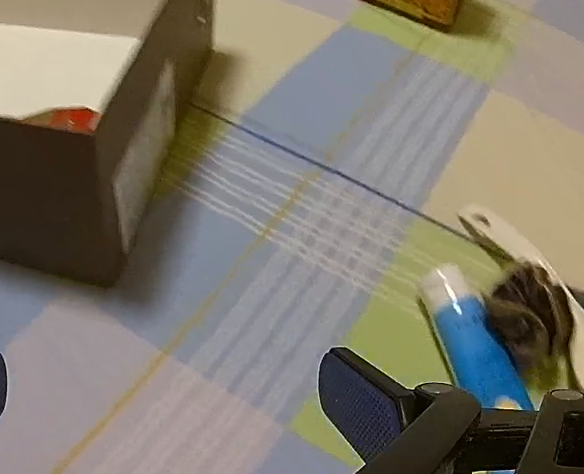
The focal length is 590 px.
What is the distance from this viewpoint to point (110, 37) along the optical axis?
0.469 meters

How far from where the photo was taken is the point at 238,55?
47.3 cm

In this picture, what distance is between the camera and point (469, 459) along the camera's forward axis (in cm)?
9.4

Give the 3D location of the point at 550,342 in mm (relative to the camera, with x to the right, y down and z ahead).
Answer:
(140, 55, 295)

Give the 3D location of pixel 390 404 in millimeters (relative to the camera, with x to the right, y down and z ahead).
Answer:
(19, 30, 106)

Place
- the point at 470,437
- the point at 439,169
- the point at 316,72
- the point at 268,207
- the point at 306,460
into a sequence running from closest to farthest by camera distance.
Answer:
1. the point at 470,437
2. the point at 306,460
3. the point at 268,207
4. the point at 439,169
5. the point at 316,72

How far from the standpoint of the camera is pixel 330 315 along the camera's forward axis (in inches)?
13.19

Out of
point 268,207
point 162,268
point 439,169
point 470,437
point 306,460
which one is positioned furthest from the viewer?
point 439,169

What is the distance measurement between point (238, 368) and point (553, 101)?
1.226 ft

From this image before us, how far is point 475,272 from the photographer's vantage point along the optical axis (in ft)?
1.212

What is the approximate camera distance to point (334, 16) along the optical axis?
0.530m

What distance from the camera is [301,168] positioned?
1.325 ft

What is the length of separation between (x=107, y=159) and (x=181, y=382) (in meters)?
0.119

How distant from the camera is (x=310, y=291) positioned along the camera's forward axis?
34.3cm

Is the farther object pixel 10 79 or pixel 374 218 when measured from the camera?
pixel 10 79

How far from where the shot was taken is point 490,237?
37.7 cm

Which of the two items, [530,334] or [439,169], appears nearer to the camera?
[530,334]

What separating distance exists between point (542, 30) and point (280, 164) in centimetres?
36.8

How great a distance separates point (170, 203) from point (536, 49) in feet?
1.324

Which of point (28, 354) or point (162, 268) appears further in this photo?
point (162, 268)

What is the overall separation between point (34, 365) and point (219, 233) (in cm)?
13.5

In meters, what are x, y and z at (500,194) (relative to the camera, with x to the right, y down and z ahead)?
(0.152, -0.029, 0.414)

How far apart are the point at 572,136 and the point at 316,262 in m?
0.273
